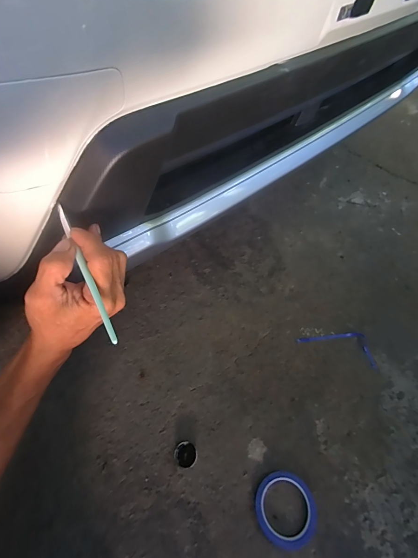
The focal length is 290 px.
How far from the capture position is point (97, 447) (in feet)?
1.817

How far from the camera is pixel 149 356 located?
2.139 ft

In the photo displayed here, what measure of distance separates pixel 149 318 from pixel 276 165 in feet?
1.451

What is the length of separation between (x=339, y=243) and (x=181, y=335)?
1.764 feet

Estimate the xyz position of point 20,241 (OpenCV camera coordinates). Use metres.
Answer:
(-0.202, -0.040, 0.304)

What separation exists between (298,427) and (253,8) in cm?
64.7

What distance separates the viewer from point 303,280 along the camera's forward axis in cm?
78.3

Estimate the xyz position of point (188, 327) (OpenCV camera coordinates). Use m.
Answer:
(-0.050, 0.115, 0.693)

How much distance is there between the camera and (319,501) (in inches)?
20.85

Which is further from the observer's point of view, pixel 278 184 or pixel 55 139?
pixel 278 184

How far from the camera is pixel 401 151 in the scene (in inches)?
44.94

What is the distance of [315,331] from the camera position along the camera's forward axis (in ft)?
2.326

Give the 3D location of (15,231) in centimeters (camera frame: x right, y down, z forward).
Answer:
(-19.8, -4.9, 28.9)

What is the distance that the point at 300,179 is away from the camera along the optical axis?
1018 mm

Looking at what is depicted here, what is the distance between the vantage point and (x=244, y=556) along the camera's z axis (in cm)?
48.2

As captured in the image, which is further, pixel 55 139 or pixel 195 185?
pixel 195 185

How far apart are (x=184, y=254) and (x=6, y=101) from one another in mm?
626

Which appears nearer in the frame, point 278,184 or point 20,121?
point 20,121

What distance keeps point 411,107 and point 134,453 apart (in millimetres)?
1744

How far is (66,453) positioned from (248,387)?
0.370 m

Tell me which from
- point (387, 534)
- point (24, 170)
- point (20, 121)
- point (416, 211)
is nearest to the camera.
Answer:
point (20, 121)

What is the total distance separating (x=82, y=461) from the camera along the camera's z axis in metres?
0.540

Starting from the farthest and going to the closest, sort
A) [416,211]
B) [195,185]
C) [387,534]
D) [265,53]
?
[416,211], [387,534], [195,185], [265,53]
